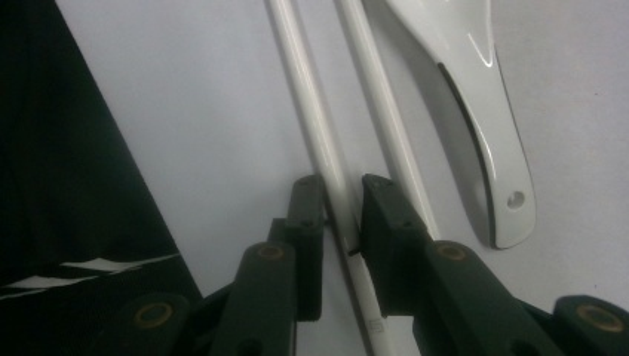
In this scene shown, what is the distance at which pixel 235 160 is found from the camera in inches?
4.20

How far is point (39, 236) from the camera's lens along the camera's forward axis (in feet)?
0.494

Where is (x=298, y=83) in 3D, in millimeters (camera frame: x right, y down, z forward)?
(-5, -31, 104)

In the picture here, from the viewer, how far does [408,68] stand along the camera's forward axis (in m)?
0.108

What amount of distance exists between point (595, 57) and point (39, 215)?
0.237 m

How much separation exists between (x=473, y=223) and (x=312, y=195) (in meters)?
0.067

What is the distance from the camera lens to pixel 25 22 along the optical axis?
0.132 meters

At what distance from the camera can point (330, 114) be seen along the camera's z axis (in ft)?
0.353

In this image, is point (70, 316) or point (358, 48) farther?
point (70, 316)

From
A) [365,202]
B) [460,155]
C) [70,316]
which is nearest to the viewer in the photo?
[365,202]

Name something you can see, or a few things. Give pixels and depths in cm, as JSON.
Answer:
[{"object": "smooth bench", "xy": [186, 111], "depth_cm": 10.3}, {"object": "shiny glazed spoon", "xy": [475, 111], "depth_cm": 9.8}, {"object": "glossy white plastic chopstick", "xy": [319, 141], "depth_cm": 10.6}]

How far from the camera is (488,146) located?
0.099 metres

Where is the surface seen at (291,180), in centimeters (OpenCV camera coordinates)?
(-0.8, 0.1, 10.9)

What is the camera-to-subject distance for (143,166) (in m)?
0.104

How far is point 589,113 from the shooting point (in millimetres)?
116

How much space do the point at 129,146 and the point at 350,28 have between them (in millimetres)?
81

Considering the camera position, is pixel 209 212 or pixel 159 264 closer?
pixel 209 212

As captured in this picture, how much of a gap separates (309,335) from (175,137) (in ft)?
0.273
